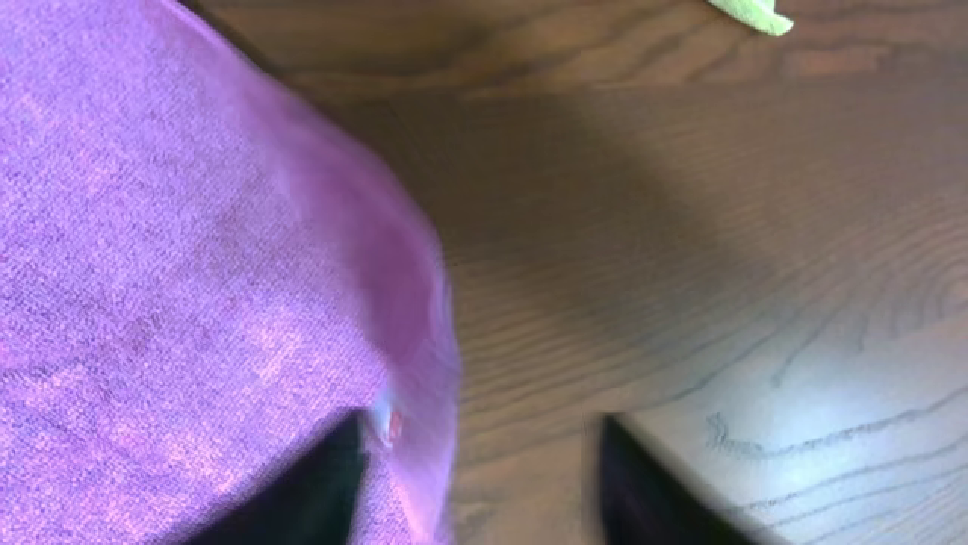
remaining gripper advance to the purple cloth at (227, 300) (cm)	9.3
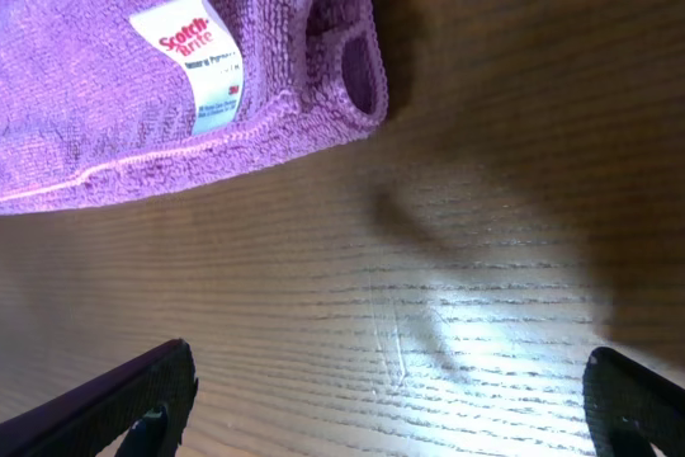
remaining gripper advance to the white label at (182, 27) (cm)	4.5
